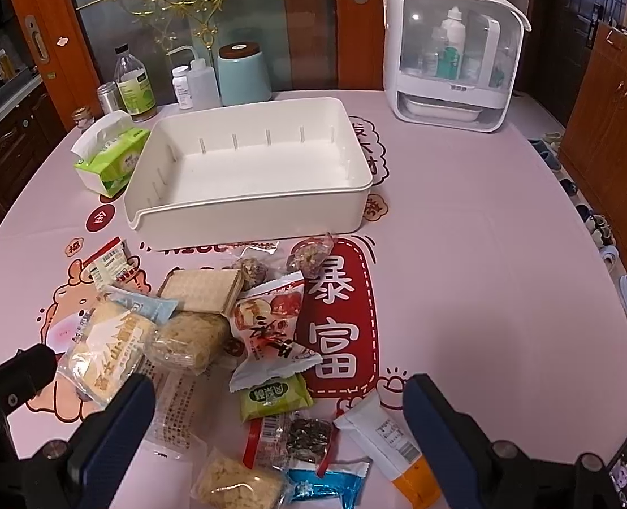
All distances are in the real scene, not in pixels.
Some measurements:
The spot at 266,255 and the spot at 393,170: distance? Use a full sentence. The spot at 266,255 and the spot at 393,170 sit about 27.1 cm from each other.
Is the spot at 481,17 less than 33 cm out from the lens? Nope.
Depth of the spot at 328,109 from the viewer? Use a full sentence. Along the camera's viewing axis, the spot at 328,109 is 54.5 cm out.
